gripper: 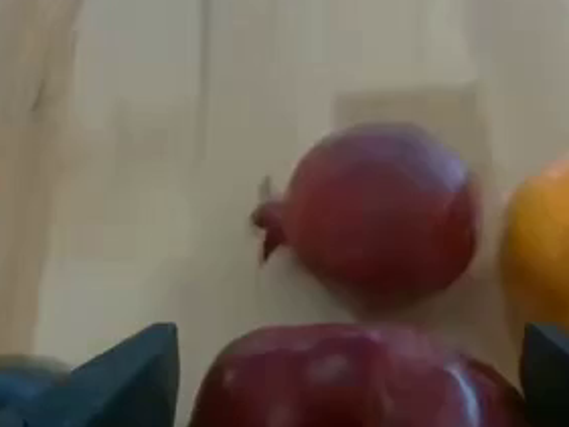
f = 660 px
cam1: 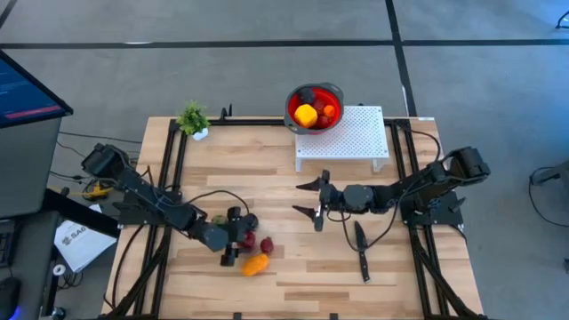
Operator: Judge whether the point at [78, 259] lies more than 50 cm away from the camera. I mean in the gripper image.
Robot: Nope
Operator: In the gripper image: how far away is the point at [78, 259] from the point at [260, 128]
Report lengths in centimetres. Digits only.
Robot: 6.9
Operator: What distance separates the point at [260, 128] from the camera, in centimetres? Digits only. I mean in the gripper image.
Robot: 21.1
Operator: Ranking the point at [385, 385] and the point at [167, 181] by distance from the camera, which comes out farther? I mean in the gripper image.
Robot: point at [167, 181]
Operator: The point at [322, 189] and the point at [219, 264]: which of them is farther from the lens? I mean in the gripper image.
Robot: point at [219, 264]
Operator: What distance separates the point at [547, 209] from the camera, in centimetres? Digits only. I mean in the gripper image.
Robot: 14.0
